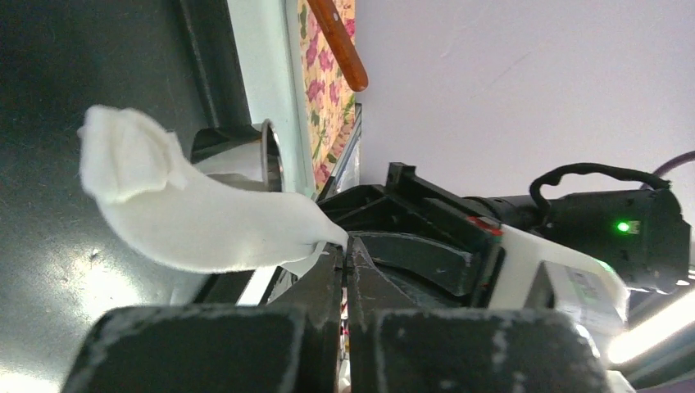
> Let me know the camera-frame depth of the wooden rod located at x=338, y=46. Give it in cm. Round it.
32 cm
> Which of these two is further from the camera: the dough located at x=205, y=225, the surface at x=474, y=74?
the surface at x=474, y=74
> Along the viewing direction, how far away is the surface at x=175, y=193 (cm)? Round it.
13 cm
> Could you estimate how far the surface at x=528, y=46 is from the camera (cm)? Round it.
60 cm
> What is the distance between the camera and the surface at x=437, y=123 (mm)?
762 mm
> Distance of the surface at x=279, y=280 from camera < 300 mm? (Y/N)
N
